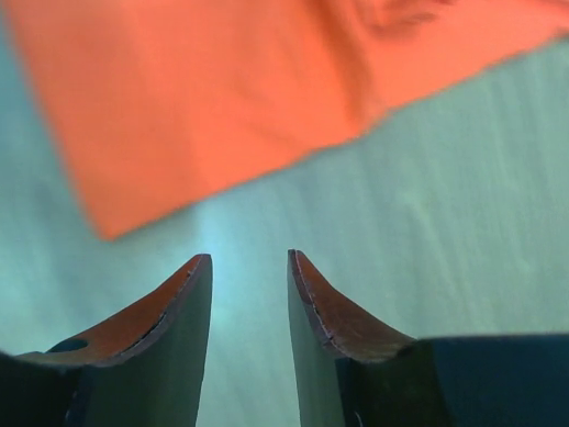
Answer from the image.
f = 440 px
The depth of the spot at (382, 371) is 4.2 centimeters.
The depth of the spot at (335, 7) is 24.0 centimeters.
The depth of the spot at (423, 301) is 31.8 centimeters.
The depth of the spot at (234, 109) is 24.0 centimeters.
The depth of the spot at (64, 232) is 22.9 centimeters.
